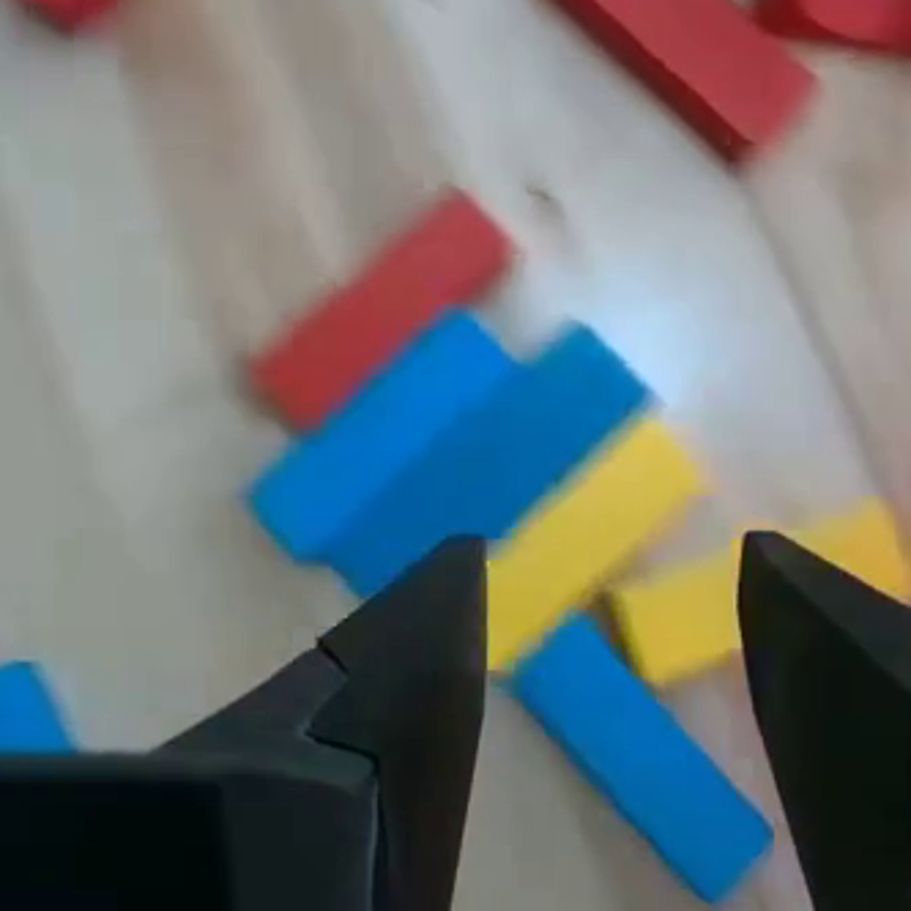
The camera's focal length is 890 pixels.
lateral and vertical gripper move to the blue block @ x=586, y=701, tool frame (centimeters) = right 0.5, down 8.8
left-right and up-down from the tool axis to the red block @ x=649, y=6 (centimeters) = right 2.4, up 7.8
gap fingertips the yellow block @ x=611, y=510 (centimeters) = 12.2
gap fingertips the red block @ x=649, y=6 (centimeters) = 19.8
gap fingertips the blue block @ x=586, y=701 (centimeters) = 12.5
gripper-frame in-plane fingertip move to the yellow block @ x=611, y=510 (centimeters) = right 1.2, down 4.5
